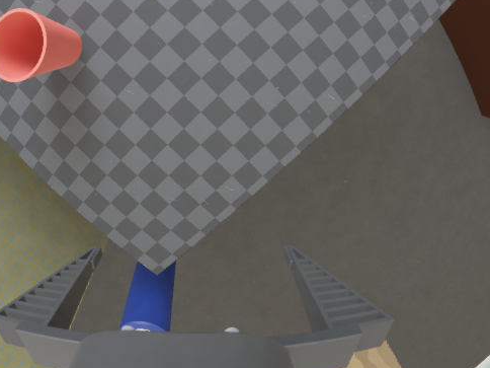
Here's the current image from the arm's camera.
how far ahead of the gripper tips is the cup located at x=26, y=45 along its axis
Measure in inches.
Approx. 6.0 inches
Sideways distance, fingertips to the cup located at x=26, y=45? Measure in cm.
18.7 centimeters left
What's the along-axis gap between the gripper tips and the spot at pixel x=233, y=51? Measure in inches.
Approx. 8.3 inches
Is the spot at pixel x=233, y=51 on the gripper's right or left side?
Right
